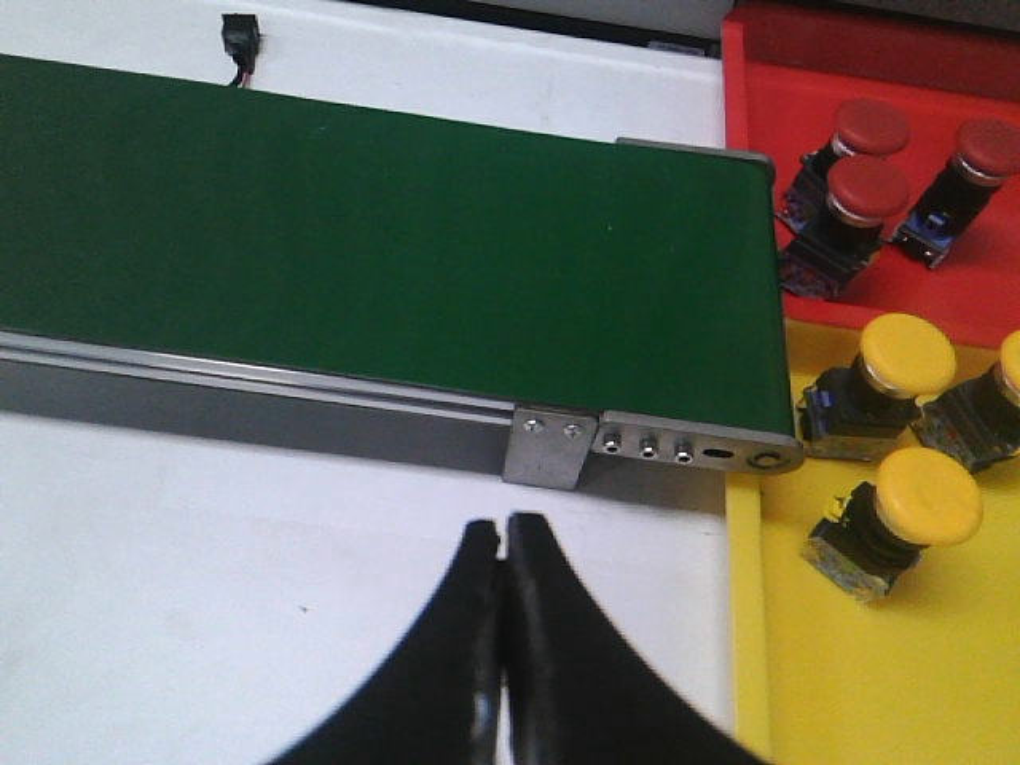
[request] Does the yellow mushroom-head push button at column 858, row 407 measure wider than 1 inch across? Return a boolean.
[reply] True
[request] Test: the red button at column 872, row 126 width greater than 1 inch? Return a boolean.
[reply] True
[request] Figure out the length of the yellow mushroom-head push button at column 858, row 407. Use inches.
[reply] Approximately 3.1 inches
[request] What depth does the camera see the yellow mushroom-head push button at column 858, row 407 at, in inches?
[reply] Approximately 13.4 inches
